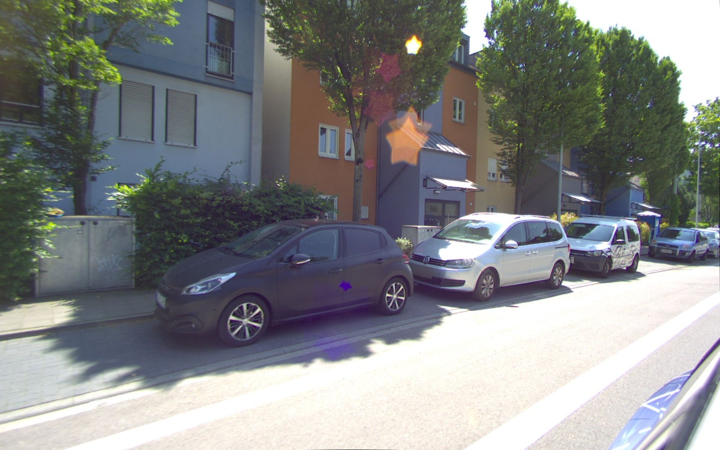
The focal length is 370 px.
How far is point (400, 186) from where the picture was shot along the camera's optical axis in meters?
15.2

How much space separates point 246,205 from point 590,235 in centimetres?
1186

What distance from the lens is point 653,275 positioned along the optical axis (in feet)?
39.6

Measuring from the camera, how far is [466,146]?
19864mm

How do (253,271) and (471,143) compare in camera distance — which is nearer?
(253,271)

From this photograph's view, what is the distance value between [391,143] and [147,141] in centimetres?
907

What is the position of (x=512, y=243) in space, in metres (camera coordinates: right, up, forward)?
(3.23, -0.45, 7.63)

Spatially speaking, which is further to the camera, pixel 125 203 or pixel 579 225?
pixel 579 225

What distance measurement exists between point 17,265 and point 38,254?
0.95ft

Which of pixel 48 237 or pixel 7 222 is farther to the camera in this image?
pixel 48 237

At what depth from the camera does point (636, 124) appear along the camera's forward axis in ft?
71.9

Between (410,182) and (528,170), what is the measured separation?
23.8 feet

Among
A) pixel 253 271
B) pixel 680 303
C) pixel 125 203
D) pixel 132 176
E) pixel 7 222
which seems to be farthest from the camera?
pixel 132 176

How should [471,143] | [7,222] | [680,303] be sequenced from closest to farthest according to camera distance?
1. [7,222]
2. [680,303]
3. [471,143]

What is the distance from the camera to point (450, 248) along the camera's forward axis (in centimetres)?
768

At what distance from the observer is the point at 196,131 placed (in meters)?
11.1

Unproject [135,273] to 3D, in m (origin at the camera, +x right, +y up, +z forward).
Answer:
(-4.19, -0.97, 7.10)

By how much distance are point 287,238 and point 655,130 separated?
84.5 ft

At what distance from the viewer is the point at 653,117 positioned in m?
21.5

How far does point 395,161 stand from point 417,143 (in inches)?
54.8

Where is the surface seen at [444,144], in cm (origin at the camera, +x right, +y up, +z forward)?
(378, 311, 1570)

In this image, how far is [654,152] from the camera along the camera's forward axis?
2262 centimetres

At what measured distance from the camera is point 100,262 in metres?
6.51
